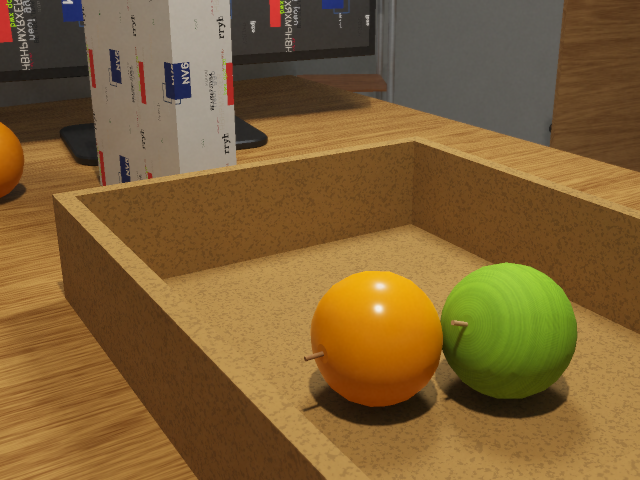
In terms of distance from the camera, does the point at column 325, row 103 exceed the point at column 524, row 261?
Yes.
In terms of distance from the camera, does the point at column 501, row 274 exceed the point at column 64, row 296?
No.
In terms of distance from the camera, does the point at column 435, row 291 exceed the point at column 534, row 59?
No.
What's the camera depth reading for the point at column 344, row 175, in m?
0.644
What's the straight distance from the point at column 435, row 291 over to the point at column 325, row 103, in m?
0.655
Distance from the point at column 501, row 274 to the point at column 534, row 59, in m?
3.337
